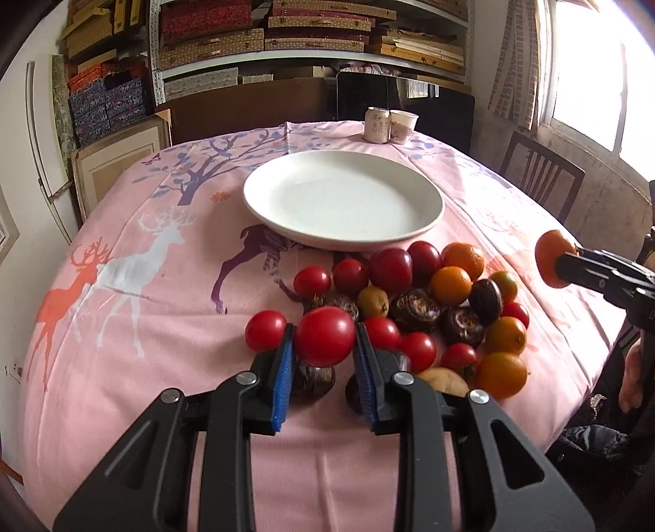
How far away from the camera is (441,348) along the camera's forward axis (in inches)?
6.87

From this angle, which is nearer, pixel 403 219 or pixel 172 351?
pixel 172 351

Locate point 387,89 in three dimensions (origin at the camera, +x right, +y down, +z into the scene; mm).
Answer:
(338, -960, 1061)

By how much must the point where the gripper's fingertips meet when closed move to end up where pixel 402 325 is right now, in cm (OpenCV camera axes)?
(5.9, 0.7, 5.0)

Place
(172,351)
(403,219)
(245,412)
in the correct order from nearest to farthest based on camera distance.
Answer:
(245,412) < (172,351) < (403,219)

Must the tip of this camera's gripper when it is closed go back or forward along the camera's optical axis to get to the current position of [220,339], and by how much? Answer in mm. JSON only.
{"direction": "forward", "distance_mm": 52}

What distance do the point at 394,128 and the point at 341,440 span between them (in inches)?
25.40

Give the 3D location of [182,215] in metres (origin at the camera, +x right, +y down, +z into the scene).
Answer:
(-0.199, -0.076, 0.310)

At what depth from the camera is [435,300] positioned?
0.639ft

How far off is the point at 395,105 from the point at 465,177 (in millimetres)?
1008

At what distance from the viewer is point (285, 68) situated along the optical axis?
1.055 m

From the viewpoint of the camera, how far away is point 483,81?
1.069 metres

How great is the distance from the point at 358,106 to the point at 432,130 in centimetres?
50.6

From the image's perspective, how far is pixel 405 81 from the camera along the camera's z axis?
3.429 feet

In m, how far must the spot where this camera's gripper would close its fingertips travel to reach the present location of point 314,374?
0.031

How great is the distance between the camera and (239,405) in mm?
65

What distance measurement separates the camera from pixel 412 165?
1.506ft

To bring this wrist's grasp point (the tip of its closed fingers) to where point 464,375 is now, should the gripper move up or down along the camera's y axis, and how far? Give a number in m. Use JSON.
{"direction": "down", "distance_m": 0.036}

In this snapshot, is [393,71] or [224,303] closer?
[224,303]

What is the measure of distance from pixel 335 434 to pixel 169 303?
0.600 feet

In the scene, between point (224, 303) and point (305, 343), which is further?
point (224, 303)

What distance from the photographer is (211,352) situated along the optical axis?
0.565ft

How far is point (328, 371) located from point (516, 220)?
40.2 cm

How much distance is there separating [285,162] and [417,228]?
0.225 m

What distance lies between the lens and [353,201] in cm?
32.9

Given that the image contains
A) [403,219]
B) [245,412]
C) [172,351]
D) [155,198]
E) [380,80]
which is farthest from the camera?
[380,80]

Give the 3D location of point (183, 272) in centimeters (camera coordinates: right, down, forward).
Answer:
(-14.7, 0.3, 23.5)
